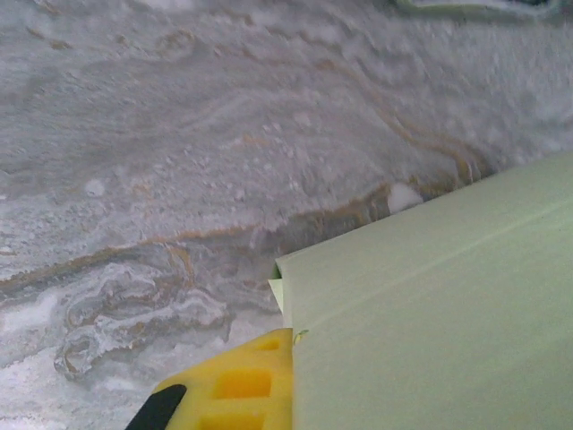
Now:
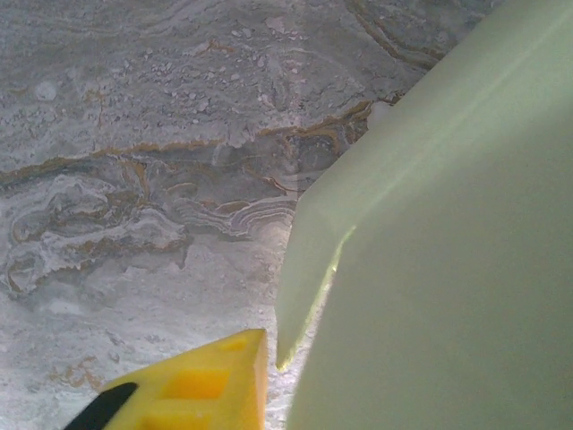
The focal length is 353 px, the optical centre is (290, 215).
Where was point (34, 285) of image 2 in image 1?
[89, 365]
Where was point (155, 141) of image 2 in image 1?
[197, 229]
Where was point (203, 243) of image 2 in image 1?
[245, 318]
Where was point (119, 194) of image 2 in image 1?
[166, 278]
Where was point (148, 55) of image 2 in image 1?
[187, 150]
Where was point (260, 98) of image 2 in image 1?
[291, 185]
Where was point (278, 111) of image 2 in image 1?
[308, 196]
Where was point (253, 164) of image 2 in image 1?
[288, 244]
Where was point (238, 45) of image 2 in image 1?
[269, 138]
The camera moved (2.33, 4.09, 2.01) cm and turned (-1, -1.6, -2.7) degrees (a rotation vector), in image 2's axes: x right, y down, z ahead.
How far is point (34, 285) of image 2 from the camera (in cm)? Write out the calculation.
Same point in image 1: (89, 365)
Lens distortion: small
Without the rotation = (89, 365) rotated by (1, 1.6, 2.7) degrees = (97, 346)
Disparity in x = 97 − 34 = 63 px
Pixels from centre = 97 − 290 = -193 px
Depth = (focal length × move right − pixels from centre × move ahead) / disparity = (353 × 2.33 − (-193) × 2.01) / 63 = (822.49 − (-387.93)) / 63 = 1210.42 / 63 = 19.2 cm
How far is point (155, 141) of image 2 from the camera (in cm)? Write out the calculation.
Same point in image 1: (197, 229)
Lens distortion: small
Without the rotation = (197, 229) rotated by (1, 1.6, 2.7) degrees = (207, 219)
Disparity in y = 219 − 141 = 78 px
Pixels from centre = 219 − 215 = 4 px
Depth = (focal length × move down − pixels from centre × move ahead) / disparity = (353 × 4.09 − 4 × 2.01) / 78 = (1443.77 − 8.04) / 78 = 1435.73 / 78 = 18.4 cm
